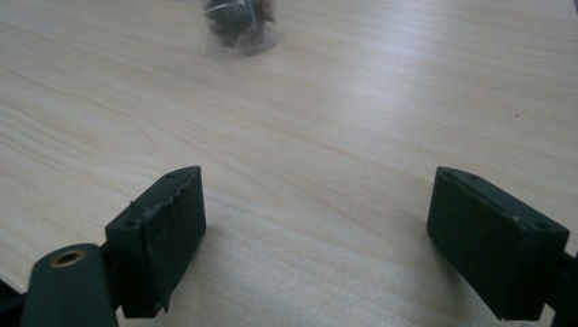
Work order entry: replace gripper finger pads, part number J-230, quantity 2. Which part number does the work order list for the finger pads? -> The work order lists part number J-230.
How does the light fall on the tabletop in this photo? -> Soft light leaves a pale, hazy sheen on the upper right part of the tabletop.
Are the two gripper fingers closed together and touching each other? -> No, they are apart.
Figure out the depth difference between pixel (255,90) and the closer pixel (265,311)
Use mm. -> Roughly 69 mm.
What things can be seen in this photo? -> A wood-grain tabletop, a clear container with dark contents, and two dark gripper fingers.
